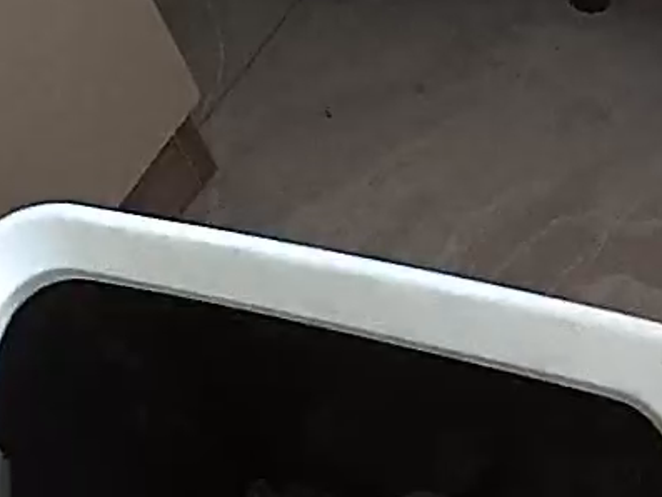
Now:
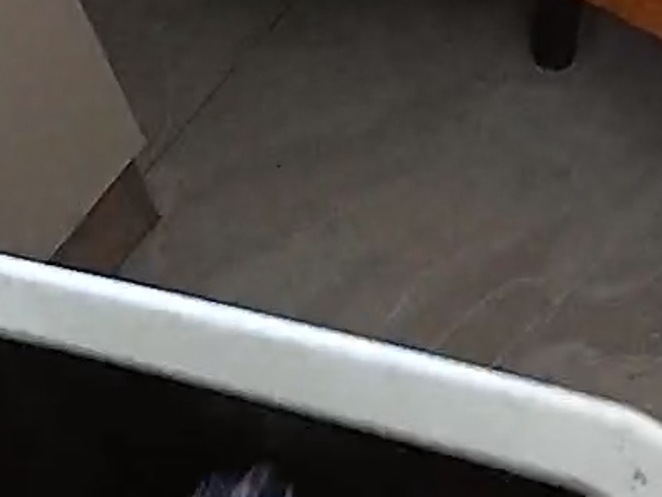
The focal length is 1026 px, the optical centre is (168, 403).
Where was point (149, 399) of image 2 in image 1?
[227, 333]
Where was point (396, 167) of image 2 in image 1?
[442, 111]
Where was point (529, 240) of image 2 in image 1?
[573, 178]
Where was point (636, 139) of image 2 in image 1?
out of view
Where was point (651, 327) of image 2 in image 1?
out of view
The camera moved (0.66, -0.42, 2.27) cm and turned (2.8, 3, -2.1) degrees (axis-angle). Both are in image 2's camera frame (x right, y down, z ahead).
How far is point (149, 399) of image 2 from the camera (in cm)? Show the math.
Match in image 1: (227, 333)
Lens distortion: small
Corrected for the turn = (227, 333) rotated by (-2.8, -3, 2.1) degrees = (175, 385)
Disparity in x = 175 − 149 = 26 px
Pixels from centre = 175 − 168 = 7 px
Depth = (focal length × move right − pixels from centre × move ahead) / disparity = (1026 × 0.66 − 7 × 2.27) / 26 = (677.16 − 15.89) / 26 = 661.27 / 26 = 25.4 cm
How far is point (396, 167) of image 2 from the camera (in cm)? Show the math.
Match in image 1: (442, 111)
Lens distortion: too large to triangulate
Estimated depth ≈ 57.2 cm
